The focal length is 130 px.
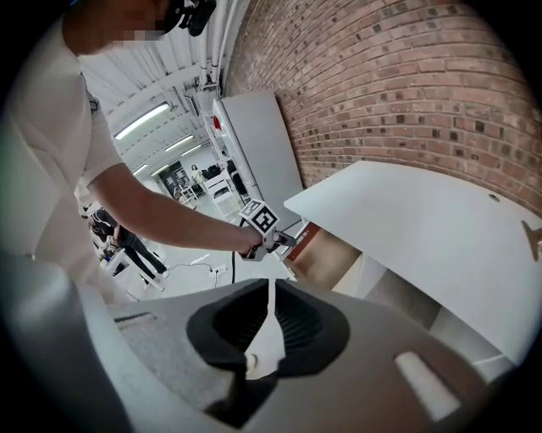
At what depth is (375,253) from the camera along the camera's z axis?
22.1cm

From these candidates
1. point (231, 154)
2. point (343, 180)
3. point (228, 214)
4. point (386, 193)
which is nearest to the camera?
point (386, 193)

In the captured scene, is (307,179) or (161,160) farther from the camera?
(161,160)

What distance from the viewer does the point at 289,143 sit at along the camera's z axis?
46.93 inches

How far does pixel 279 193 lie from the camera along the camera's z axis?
136.3 cm

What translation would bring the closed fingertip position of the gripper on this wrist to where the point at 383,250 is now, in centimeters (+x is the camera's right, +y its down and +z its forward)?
(24.8, 2.0, 11.0)

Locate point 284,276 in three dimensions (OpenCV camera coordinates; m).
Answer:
(0.123, 0.538, 1.087)

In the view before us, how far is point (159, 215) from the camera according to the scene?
0.643 ft

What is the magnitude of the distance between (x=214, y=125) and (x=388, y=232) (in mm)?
1527

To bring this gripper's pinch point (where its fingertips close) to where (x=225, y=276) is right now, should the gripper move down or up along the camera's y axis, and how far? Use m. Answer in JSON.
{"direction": "down", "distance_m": 0.603}

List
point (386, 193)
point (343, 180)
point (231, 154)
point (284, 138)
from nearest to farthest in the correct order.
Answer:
point (386, 193)
point (343, 180)
point (284, 138)
point (231, 154)

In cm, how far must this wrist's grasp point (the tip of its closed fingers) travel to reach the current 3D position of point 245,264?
135.8

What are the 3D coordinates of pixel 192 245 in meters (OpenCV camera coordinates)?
(-0.167, 0.063, 0.247)

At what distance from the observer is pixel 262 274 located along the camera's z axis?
1.18 meters

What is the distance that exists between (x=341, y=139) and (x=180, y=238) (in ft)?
3.39

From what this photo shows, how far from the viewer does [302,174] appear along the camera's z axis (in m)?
1.43

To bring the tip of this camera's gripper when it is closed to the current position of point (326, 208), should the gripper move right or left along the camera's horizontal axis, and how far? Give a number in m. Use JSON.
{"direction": "right", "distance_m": 0.196}

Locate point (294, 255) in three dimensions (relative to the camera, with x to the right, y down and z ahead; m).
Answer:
(0.122, 0.202, 0.633)

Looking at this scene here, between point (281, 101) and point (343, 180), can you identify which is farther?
point (281, 101)

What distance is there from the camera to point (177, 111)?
7.851 feet

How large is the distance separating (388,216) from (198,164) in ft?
19.42

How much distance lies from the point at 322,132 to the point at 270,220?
3.099ft

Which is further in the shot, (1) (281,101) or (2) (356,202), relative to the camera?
(1) (281,101)

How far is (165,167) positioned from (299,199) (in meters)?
6.06

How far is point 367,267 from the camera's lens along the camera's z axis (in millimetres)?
392

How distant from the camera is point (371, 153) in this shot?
1.994ft

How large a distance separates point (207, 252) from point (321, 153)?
1931 mm
